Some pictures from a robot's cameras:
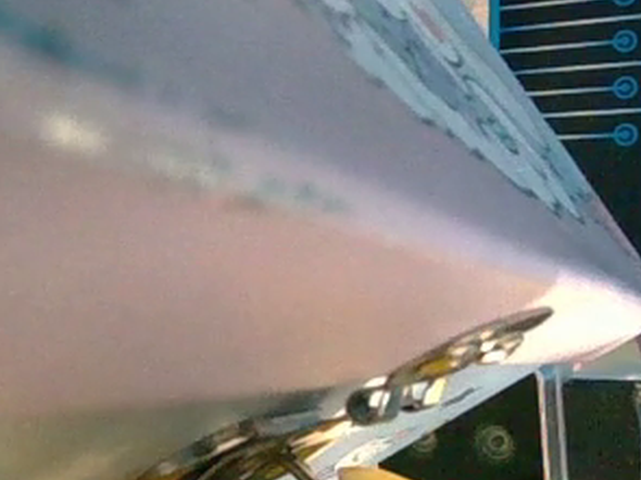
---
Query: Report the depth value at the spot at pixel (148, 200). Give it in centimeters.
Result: 4.3 cm.
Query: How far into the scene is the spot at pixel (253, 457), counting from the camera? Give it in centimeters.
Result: The spot at pixel (253, 457) sits about 8.2 cm away.
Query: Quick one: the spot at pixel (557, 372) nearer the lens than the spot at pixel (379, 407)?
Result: No
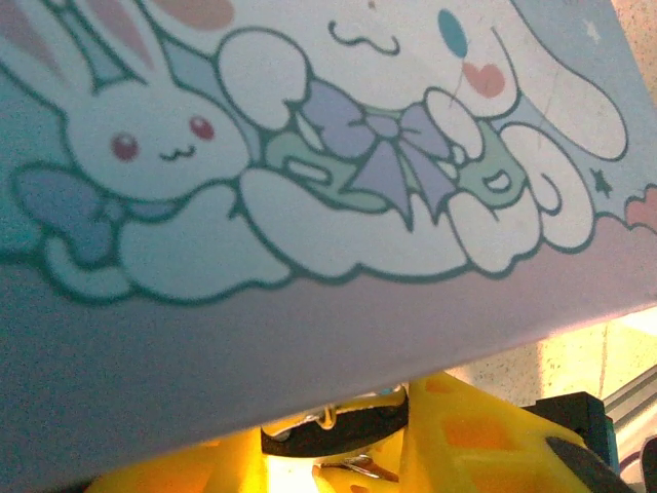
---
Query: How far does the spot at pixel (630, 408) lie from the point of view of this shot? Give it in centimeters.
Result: 41.8 cm.
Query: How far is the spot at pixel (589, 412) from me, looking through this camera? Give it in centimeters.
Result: That's 14.4 cm.
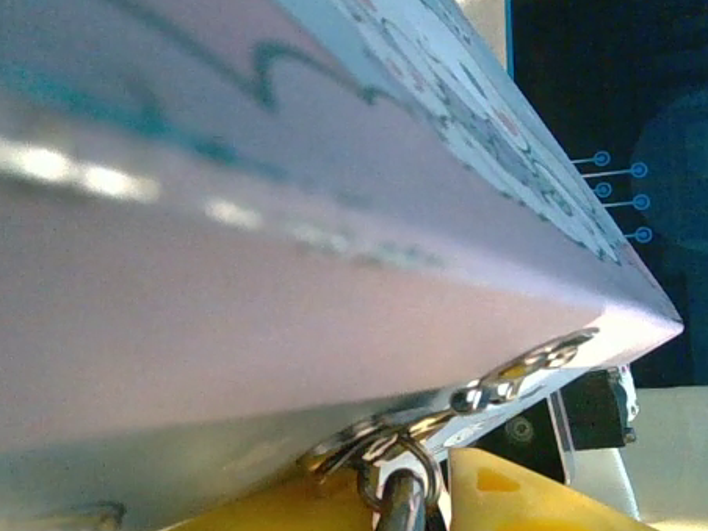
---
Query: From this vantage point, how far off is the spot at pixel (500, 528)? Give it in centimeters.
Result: 6.7 cm or so.
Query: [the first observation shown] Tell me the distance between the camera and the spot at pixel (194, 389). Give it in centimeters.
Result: That's 6.4 cm.
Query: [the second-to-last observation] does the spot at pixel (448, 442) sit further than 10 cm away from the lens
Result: No
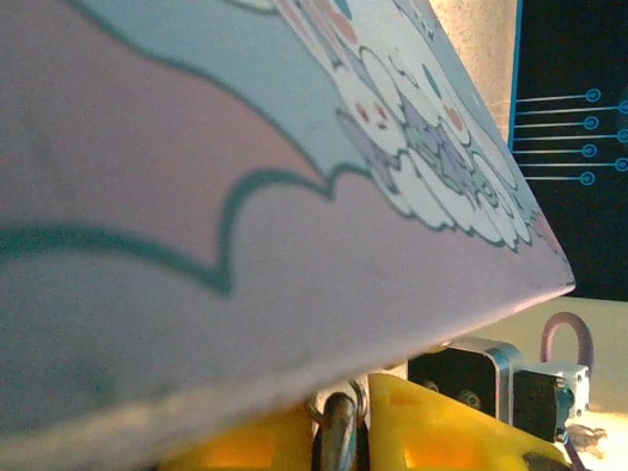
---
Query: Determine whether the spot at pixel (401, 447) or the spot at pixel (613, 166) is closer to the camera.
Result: Should be the spot at pixel (401, 447).
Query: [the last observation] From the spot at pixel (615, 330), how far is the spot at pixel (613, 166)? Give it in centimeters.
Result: Estimated: 28.2 cm.
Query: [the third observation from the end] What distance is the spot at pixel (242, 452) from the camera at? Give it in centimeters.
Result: Depth: 6.0 cm.
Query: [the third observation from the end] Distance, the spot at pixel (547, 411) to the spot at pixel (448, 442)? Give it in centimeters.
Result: roughly 11.9 cm
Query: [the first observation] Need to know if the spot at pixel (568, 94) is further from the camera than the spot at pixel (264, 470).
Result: Yes
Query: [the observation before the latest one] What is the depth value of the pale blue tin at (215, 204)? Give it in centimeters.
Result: About 3.5 cm.
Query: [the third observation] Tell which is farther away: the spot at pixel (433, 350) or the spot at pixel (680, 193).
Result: The spot at pixel (680, 193), I'd say.
